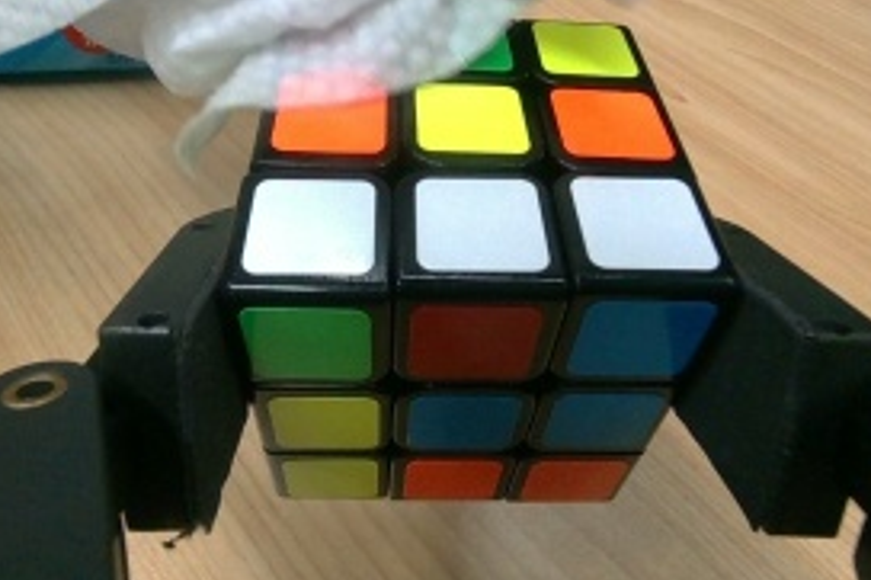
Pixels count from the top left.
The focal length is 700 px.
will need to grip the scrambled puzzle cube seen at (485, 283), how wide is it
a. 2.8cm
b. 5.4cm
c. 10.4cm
b. 5.4cm
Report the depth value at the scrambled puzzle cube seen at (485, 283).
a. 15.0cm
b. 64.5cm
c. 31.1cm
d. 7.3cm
d. 7.3cm
